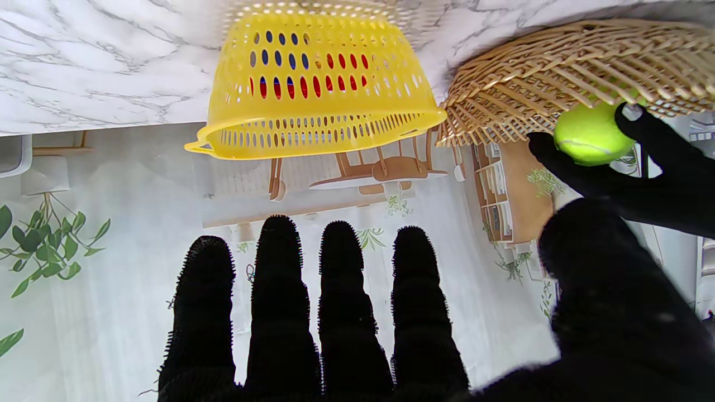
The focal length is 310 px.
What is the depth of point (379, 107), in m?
0.170
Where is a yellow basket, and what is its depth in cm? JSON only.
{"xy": [321, 91], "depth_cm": 16.2}
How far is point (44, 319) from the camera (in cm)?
51.3
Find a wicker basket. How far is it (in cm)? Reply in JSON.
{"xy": [611, 62], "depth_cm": 22.5}
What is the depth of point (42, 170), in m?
0.535
